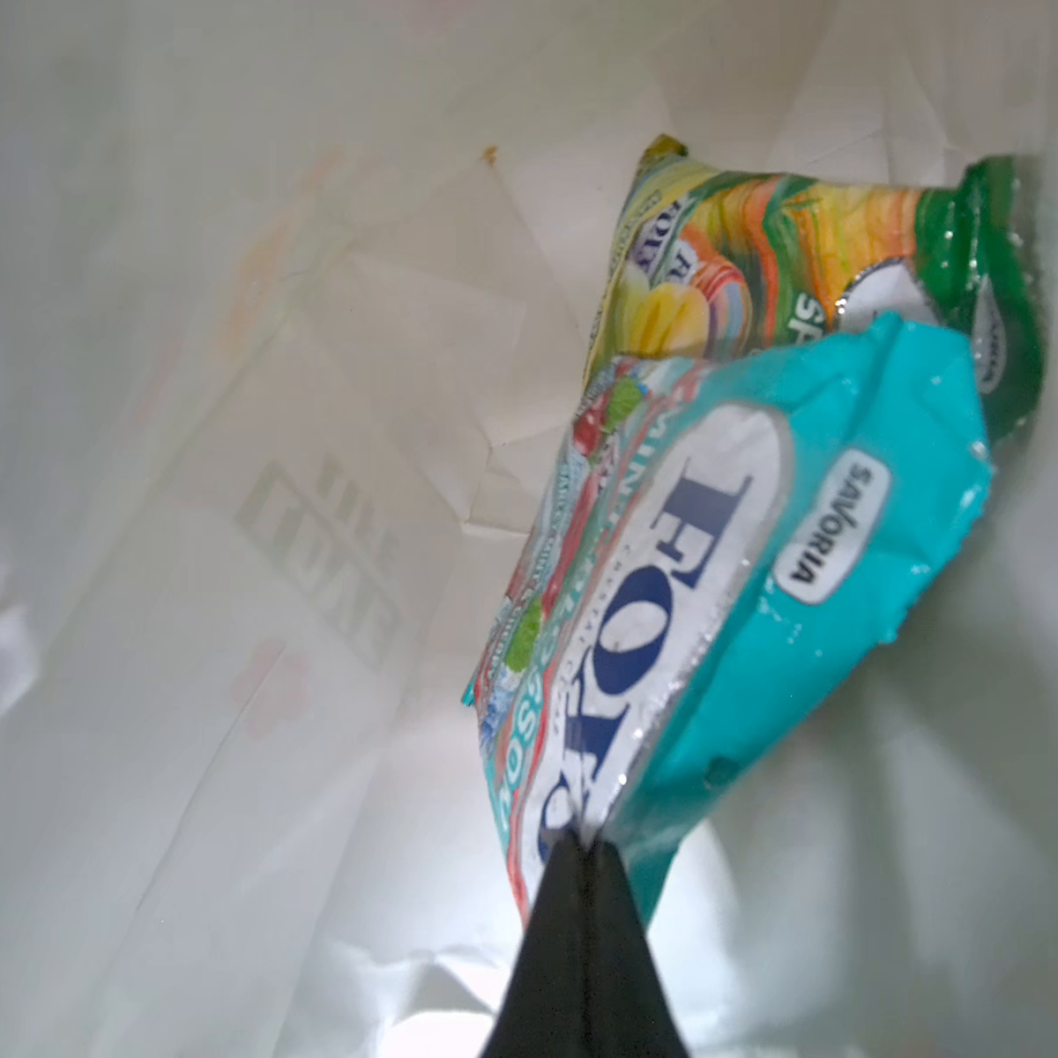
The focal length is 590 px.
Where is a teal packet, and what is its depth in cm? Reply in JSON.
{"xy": [763, 497], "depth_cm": 8.6}
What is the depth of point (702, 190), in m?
0.146
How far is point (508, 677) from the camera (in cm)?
13.7
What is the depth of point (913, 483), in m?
0.086
